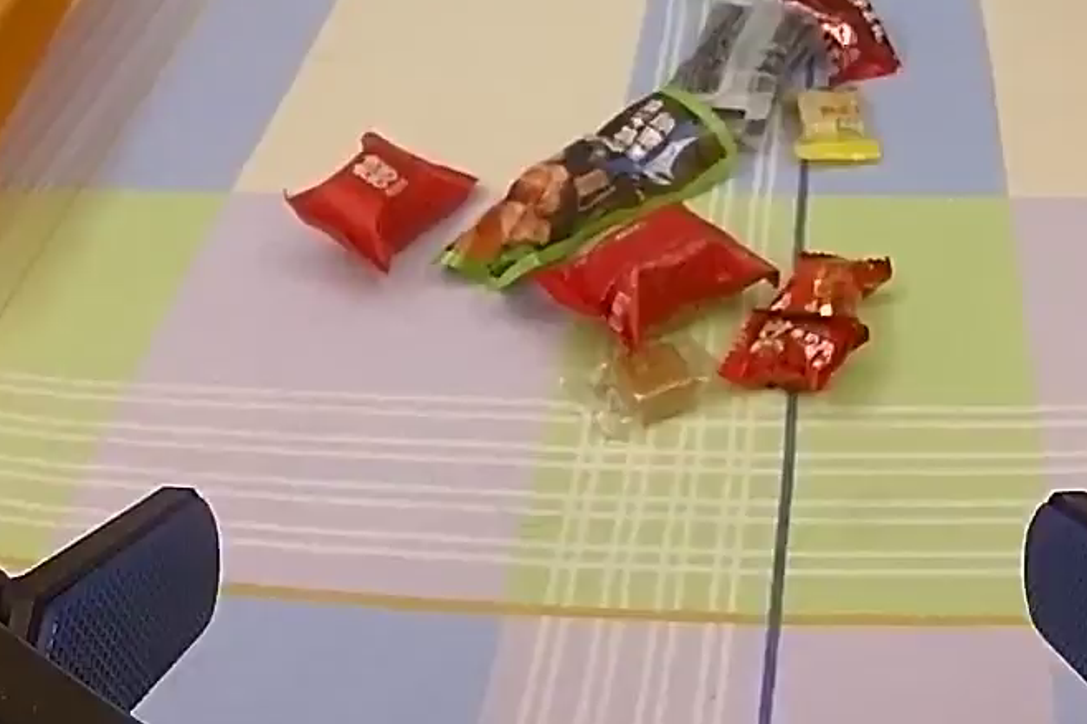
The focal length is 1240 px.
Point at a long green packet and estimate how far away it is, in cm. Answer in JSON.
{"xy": [668, 146], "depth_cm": 44.0}
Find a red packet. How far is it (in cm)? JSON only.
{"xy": [382, 199], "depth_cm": 41.7}
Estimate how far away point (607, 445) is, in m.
0.363
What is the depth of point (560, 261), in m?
0.395
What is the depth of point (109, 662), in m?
0.095
